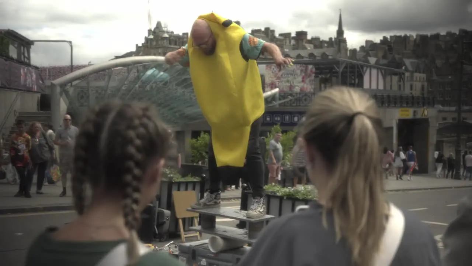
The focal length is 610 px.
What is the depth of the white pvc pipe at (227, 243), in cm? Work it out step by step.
Endpoints: (207, 243), (246, 243)
Physical span ≈ 32.0 cm
Span in the image = 246 - 207 = 39 px
Distance from the camera = focal length · physical span / span in the image = 610 · 32.0 / 39 = 500.5 cm
